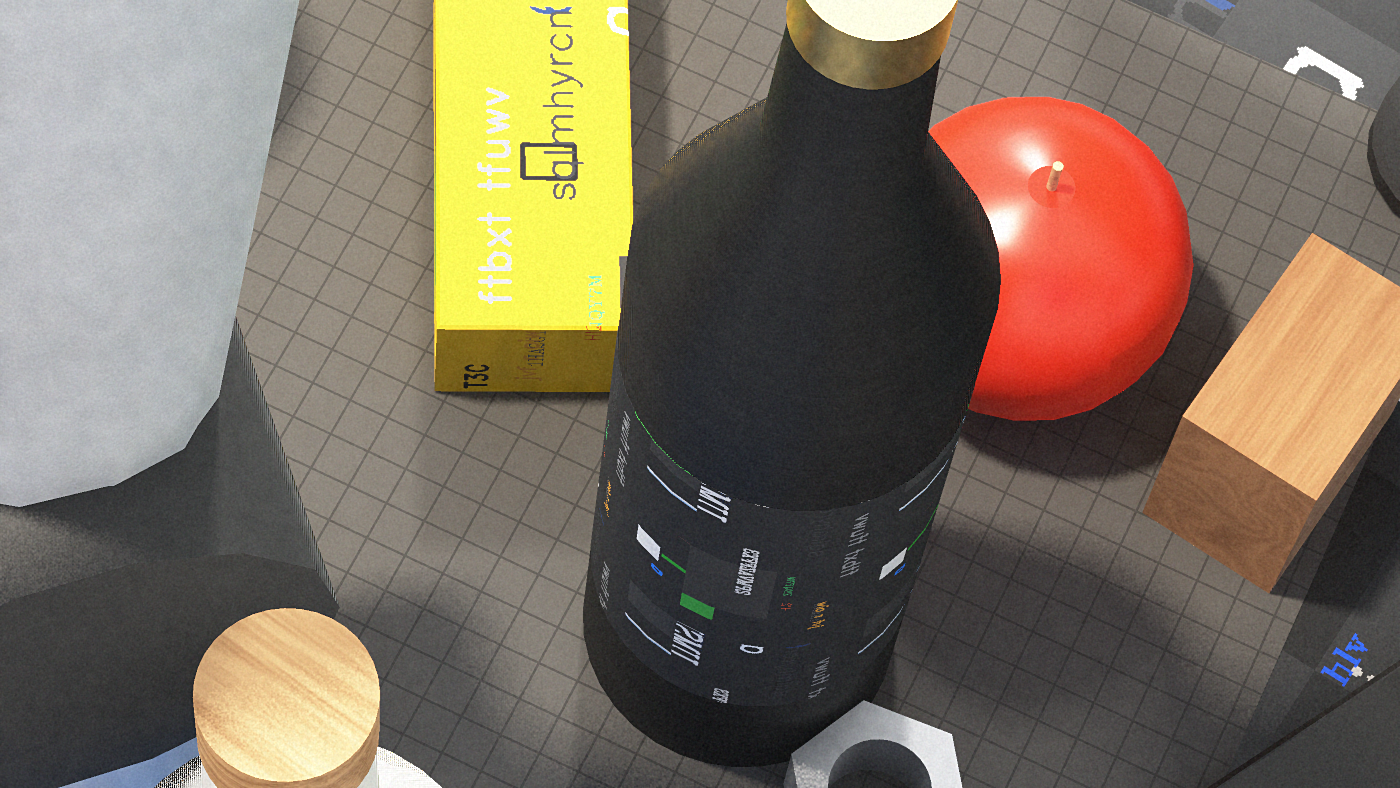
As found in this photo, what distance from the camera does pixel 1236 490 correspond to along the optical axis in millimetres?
988

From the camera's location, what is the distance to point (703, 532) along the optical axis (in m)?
0.875

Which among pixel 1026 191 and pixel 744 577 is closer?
pixel 744 577

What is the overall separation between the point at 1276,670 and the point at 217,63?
44.7 cm

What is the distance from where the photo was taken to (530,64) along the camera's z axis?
40.42 inches

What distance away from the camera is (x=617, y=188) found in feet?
3.325

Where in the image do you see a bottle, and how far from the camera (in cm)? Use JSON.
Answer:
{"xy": [787, 393], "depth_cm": 81.5}

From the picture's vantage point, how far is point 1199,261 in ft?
3.470

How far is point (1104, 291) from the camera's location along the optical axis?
0.978 meters

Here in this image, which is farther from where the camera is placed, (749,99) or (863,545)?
(749,99)

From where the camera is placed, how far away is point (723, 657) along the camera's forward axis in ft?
3.047

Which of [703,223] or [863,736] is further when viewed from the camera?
[863,736]

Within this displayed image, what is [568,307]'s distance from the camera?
0.998m

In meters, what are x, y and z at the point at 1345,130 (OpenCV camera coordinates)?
(0.168, -0.069, 1.078)

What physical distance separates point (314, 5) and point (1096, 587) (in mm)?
253

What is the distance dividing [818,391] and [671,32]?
0.280 m

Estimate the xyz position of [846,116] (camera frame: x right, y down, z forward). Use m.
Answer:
(0.027, -0.051, 0.754)

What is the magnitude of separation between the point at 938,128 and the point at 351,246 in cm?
15.3
